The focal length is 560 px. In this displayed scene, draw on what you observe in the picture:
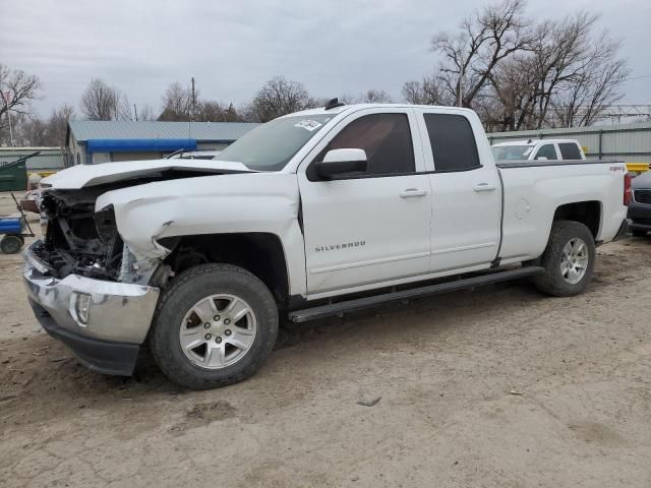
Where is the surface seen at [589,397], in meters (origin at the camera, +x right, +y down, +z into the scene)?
(1.76, 1.02, 3.71)

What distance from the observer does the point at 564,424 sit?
3357 millimetres

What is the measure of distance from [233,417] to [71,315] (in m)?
1.21

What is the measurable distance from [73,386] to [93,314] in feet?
2.91

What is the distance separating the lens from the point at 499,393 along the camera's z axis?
3.77 metres

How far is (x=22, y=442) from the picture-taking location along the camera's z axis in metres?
3.23

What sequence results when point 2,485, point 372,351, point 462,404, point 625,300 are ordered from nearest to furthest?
1. point 2,485
2. point 462,404
3. point 372,351
4. point 625,300

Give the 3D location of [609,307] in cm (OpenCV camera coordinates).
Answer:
(294, 66, 577)

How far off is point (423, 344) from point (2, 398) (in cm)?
322

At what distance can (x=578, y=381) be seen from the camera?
3947mm

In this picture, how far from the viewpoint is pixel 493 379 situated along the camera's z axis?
4008 mm

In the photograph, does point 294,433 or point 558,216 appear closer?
point 294,433

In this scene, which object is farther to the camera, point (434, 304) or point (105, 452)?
point (434, 304)

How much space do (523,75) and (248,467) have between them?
4234cm

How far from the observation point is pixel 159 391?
393cm

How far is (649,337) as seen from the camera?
4.83 m

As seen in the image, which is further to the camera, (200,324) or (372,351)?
(372,351)

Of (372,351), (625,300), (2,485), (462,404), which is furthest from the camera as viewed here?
(625,300)

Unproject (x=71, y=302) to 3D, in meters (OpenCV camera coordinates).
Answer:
(-1.60, 0.37, 3.52)

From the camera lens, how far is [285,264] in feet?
13.5

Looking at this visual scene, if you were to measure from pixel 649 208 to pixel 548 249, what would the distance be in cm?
511

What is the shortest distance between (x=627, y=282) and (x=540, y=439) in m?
4.55

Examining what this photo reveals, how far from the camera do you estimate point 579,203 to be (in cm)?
630
